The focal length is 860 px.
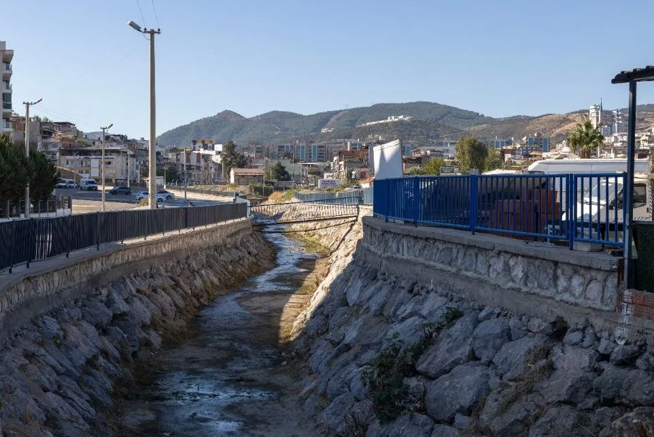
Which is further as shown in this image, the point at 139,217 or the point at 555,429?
the point at 139,217

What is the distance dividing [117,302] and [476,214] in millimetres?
9062

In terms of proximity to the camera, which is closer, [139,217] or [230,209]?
[139,217]

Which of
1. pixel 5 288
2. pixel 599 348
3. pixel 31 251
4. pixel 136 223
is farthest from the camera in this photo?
pixel 136 223

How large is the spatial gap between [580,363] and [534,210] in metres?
3.62

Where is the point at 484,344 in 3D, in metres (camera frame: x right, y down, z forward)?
(2.07, 1.67, 11.34)

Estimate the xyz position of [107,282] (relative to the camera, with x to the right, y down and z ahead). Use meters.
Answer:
(-5.38, 1.55, 20.65)

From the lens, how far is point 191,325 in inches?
917

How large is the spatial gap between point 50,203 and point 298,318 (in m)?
51.4

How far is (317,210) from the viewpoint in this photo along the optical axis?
67488 mm

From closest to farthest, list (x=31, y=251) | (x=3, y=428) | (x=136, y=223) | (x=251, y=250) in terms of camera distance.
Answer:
(x=3, y=428), (x=31, y=251), (x=136, y=223), (x=251, y=250)

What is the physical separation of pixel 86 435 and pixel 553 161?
16712 mm

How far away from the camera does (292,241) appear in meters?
64.5

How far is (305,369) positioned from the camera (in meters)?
16.5

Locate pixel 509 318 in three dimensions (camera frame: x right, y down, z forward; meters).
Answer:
(2.45, 1.34, 11.56)

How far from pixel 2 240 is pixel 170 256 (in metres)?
14.2

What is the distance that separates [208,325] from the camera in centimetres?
2334

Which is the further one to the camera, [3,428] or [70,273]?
[70,273]

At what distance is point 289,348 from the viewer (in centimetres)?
1946

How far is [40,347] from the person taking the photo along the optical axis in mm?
13252

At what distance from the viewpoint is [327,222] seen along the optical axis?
61757 mm

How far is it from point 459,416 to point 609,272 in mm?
2431

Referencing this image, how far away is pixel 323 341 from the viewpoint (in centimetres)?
1740
